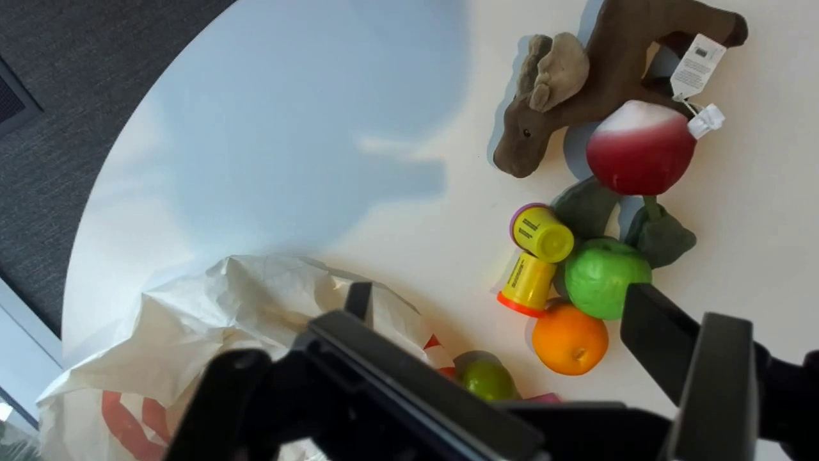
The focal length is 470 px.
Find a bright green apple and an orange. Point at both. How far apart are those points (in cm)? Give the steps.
Bright green apple: pixel (606, 266), depth ≈ 43.2 cm
Orange: pixel (570, 335), depth ≈ 46.5 cm
Difference in the image plane ≈ 7.4 cm
Depth difference = 46.5 − 43.2 = 3.3 cm
Distance = √(difference in the image plane² + depth difference²) = √(7.4² + 3.3²) = 8.1 cm
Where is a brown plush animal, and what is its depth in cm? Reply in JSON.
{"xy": [638, 23], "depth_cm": 37.1}
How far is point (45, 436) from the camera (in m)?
0.404
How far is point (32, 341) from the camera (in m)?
1.224
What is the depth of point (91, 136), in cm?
113.1
